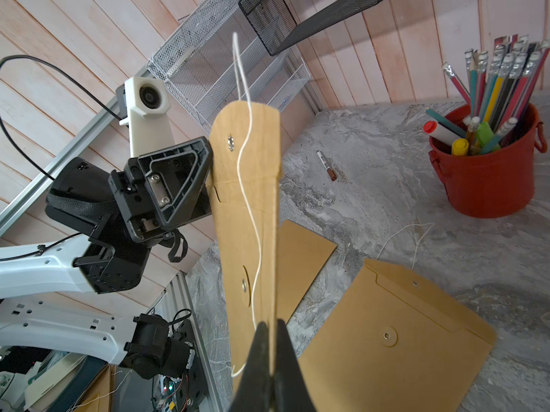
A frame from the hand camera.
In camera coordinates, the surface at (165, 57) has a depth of 54.8cm.
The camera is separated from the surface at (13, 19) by 47.1cm.
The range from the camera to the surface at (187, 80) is 61.4cm.
